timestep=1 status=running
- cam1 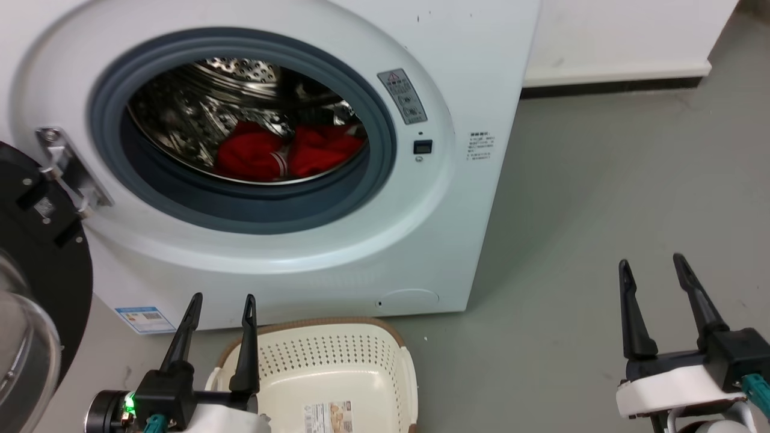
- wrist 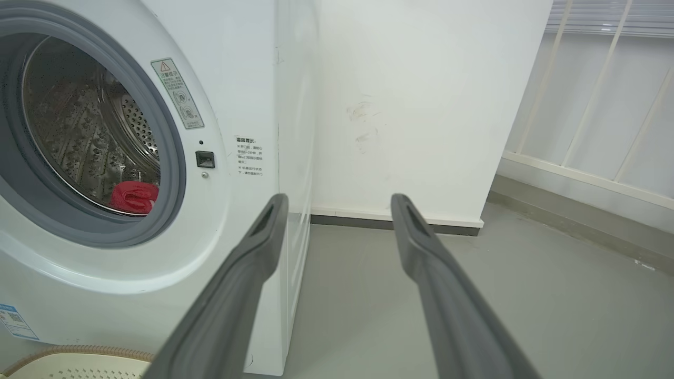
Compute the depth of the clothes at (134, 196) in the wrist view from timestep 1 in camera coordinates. about 54.3 centimetres
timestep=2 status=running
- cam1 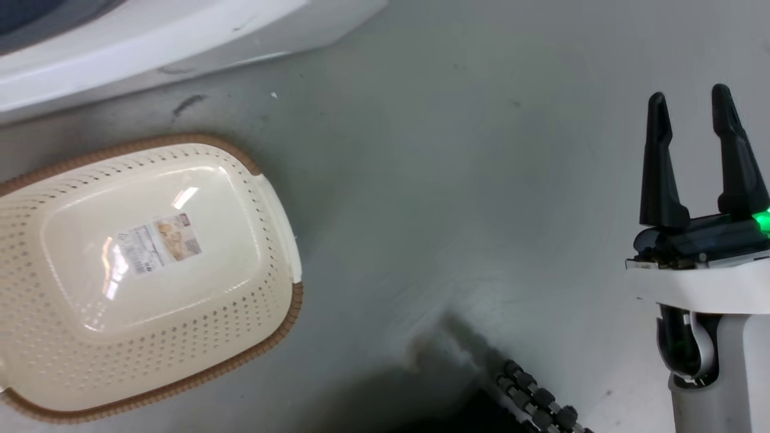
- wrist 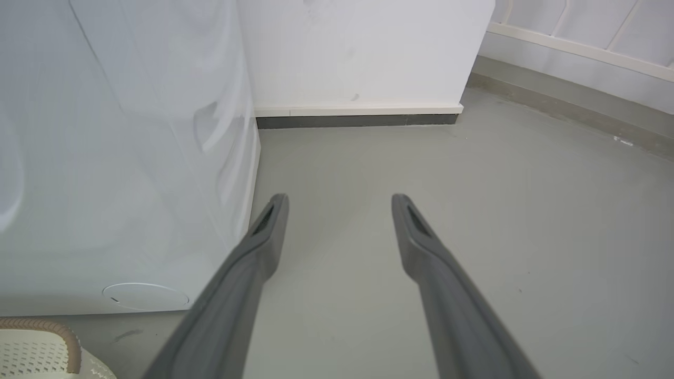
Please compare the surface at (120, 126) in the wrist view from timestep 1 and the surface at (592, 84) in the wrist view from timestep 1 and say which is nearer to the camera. the surface at (120, 126) in the wrist view from timestep 1
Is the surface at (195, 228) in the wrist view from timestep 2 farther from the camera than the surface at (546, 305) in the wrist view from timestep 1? nope
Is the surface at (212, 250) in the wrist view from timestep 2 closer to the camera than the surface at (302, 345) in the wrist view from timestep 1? yep
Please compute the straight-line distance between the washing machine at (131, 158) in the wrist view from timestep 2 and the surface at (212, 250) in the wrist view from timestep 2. about 17.5 centimetres
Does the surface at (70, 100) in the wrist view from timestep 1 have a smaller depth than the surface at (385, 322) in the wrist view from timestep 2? nope
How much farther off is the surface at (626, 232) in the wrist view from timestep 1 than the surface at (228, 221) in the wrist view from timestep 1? about 69.4 centimetres
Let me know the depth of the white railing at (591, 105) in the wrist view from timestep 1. about 115.8 centimetres
